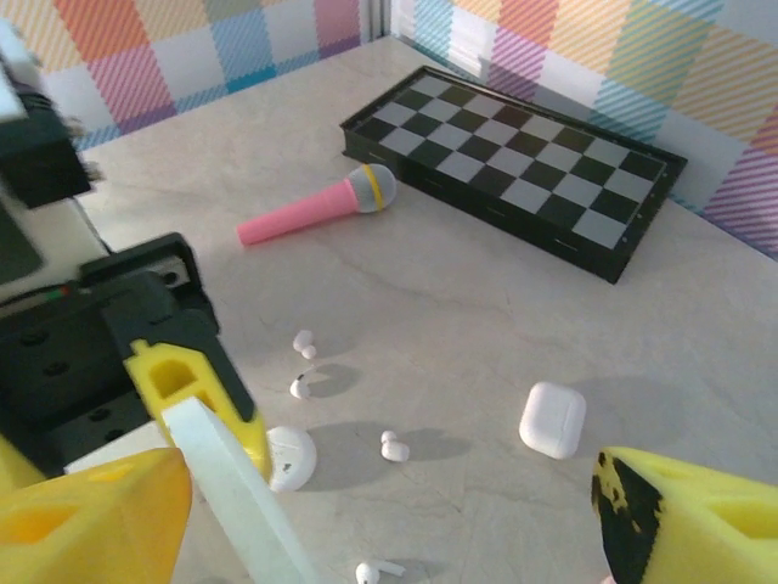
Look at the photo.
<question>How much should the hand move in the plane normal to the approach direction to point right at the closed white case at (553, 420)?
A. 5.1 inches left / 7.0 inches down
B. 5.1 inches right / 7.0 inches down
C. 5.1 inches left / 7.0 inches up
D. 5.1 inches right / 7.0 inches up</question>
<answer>B. 5.1 inches right / 7.0 inches down</answer>
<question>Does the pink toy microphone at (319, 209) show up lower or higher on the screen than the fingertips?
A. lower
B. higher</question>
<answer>B. higher</answer>
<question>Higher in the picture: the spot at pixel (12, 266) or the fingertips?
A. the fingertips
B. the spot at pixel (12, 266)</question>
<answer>B. the spot at pixel (12, 266)</answer>
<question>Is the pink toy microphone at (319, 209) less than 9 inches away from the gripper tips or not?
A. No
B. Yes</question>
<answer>A. No</answer>
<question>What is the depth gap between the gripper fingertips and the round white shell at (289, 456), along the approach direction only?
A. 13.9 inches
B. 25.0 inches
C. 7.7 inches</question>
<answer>C. 7.7 inches</answer>
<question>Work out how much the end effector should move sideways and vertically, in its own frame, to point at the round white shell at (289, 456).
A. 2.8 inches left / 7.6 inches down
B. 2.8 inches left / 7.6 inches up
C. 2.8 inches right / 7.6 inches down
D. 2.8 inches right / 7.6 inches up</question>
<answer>A. 2.8 inches left / 7.6 inches down</answer>
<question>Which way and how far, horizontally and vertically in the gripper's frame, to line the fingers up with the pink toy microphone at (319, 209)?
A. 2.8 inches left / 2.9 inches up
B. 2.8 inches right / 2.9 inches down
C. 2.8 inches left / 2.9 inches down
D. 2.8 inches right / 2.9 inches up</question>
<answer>C. 2.8 inches left / 2.9 inches down</answer>
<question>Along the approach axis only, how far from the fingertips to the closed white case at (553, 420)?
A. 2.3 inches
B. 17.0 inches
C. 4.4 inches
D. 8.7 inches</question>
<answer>D. 8.7 inches</answer>
